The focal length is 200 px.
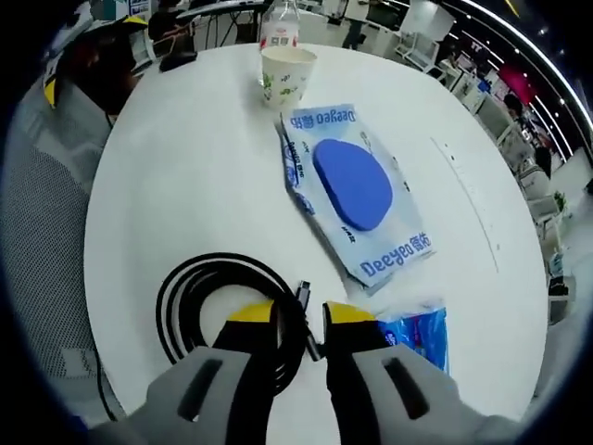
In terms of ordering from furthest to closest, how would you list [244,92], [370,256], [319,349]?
[244,92], [370,256], [319,349]

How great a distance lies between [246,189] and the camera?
0.604ft

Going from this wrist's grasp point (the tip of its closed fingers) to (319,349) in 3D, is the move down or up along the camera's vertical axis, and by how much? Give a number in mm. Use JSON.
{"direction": "down", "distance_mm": 44}

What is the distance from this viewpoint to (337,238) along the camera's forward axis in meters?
0.172

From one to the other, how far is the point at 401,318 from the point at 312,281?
0.084m

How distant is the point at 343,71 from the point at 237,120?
0.308 m

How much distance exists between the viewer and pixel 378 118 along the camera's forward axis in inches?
11.10

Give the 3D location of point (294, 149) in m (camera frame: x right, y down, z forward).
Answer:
(-0.006, -0.074, 0.199)

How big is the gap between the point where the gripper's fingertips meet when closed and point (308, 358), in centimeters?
5.8

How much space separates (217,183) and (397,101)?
40.5cm

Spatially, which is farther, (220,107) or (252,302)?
(220,107)

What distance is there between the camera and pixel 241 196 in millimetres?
180

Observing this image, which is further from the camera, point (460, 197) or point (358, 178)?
point (460, 197)

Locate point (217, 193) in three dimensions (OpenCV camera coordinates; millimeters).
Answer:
(-80, -25, 177)

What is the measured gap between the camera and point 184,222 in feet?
0.524

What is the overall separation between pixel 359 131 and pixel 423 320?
0.228 meters

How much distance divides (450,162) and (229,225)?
0.385 meters

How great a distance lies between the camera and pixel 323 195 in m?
0.193

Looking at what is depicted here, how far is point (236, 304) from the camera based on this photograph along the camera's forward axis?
0.460 ft

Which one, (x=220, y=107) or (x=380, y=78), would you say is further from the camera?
(x=380, y=78)

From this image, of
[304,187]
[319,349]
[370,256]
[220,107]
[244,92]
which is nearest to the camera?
[319,349]

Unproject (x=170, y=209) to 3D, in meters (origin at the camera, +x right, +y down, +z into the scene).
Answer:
(-0.128, -0.010, 0.162)

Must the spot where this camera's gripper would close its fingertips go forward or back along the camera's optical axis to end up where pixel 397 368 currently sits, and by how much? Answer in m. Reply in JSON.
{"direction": "back", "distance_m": 0.080}

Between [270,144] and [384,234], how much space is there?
0.159 meters

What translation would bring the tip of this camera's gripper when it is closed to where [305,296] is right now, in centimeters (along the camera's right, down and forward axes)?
(-0.7, 0.6, 1.9)

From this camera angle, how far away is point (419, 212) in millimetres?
199

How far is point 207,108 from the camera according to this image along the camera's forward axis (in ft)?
0.750
